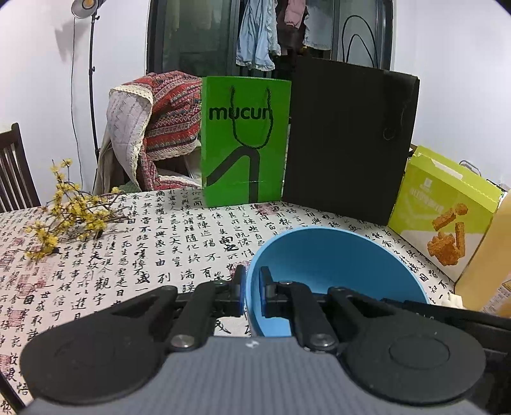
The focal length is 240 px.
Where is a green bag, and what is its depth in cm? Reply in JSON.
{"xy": [245, 113], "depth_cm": 44.6}
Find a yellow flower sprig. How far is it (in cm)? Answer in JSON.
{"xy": [79, 215], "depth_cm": 37.4}
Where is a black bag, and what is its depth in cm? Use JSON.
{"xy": [354, 114], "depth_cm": 42.3}
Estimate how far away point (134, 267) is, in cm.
34.8
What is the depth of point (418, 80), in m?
0.333
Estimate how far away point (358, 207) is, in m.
0.507
